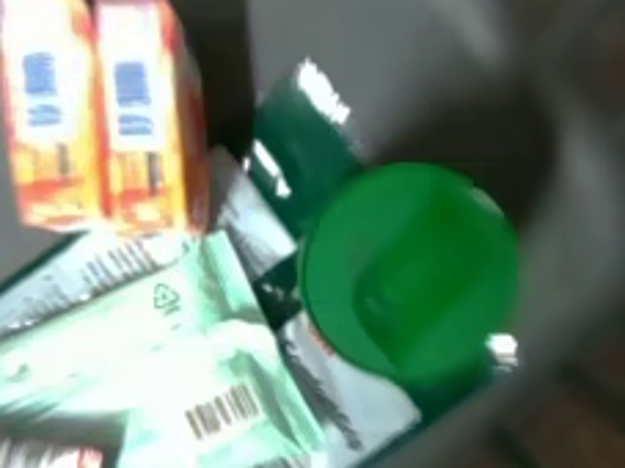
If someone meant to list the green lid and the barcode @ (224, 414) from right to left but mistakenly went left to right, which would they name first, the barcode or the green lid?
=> the barcode
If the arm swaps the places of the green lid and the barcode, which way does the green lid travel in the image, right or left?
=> left
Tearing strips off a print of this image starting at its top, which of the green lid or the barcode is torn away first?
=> the green lid
